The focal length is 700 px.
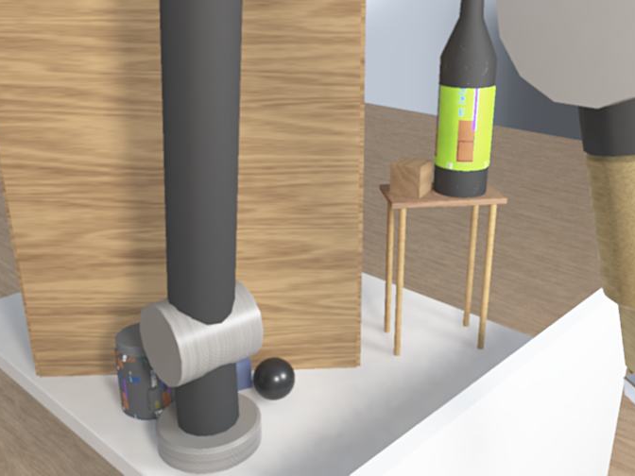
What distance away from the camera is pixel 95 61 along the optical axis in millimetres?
844

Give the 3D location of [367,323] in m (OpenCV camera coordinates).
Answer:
(0.080, 0.138, 1.131)

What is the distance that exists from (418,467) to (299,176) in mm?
417

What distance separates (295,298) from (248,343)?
0.594 ft

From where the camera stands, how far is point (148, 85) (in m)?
0.855

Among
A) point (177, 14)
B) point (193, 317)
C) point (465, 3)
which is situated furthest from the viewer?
point (465, 3)

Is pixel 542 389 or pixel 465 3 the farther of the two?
pixel 465 3

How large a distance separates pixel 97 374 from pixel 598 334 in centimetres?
68.1

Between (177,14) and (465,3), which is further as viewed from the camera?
(465,3)

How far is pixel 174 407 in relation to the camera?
2.846ft

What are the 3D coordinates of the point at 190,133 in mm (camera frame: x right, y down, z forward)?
(-118, -97, 657)

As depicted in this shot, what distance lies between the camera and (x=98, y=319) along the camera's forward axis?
97.0cm

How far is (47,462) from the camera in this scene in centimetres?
193.0

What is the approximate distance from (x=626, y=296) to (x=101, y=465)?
1.837m

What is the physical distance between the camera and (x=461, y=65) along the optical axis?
898 mm

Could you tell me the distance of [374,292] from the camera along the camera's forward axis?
48.68 inches

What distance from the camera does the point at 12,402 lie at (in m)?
2.192
